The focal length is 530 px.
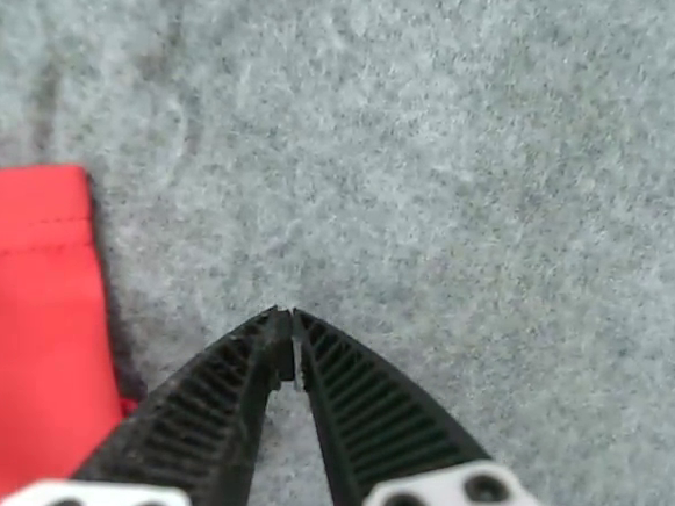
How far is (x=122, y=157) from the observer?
0.118m

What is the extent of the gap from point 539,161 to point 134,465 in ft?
0.404

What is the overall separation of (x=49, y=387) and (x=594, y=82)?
6.23 inches

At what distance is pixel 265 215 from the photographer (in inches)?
5.09

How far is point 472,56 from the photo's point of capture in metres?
0.137

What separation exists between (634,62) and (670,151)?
1.15 inches

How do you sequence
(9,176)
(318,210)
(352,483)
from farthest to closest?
(318,210)
(9,176)
(352,483)

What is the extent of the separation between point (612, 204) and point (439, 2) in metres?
0.077

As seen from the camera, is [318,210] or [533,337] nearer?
[318,210]

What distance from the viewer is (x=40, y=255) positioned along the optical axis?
0.115m

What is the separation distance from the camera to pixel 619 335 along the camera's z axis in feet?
0.539

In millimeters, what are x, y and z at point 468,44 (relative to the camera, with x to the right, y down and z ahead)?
(33, -53, 136)

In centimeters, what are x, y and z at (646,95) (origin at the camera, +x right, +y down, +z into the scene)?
(8.8, -4.5, 15.3)

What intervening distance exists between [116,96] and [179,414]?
2.77 inches

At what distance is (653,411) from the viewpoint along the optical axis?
0.173 metres

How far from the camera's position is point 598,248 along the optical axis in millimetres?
157

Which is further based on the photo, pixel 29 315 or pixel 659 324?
pixel 659 324

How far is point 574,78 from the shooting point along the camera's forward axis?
146 millimetres

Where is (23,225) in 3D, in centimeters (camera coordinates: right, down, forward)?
(-6.8, -0.6, 11.3)

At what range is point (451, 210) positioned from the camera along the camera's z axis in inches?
5.58

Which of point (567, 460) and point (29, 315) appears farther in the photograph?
point (567, 460)

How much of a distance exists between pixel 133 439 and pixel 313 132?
78mm

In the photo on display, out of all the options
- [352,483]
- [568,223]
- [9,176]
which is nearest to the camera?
[352,483]
